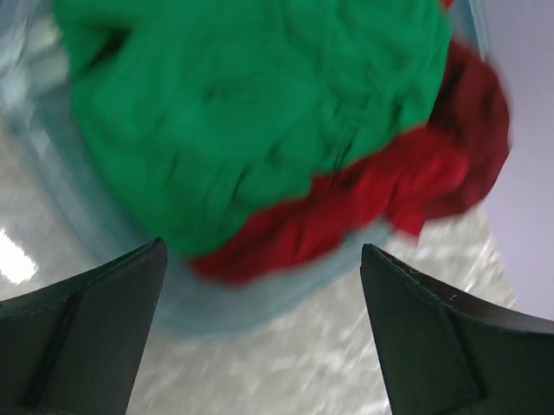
what's the forward distance to the cloth at [218, 104] from the fingertips along the gripper's pointing direction
A) 11.5 cm B) 20.2 cm
A)
Does the hand's line of travel pass the cloth at [218, 104] at a distance of 5 cm or less?
A) Yes B) No
A)
